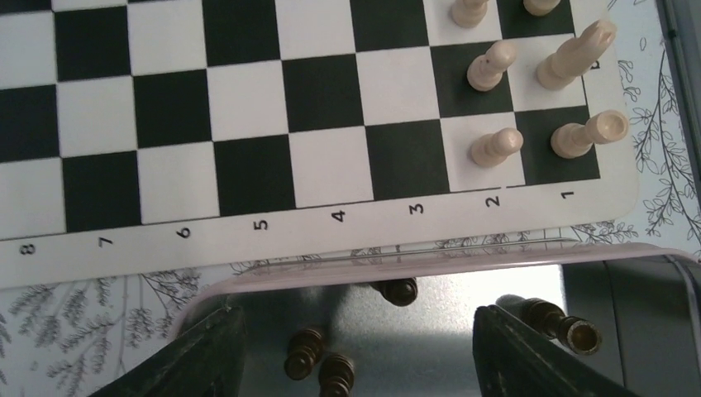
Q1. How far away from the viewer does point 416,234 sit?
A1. Around 17.1 cm.

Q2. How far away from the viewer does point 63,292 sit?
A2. Around 16.9 cm.

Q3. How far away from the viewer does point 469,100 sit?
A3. Around 17.6 cm.

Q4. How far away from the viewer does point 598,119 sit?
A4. Around 14.5 cm.

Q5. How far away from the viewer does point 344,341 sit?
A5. Around 16.7 cm.

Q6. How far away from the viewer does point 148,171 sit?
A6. Around 17.2 cm.

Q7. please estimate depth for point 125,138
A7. Point 125,138 sits about 17.3 cm away.

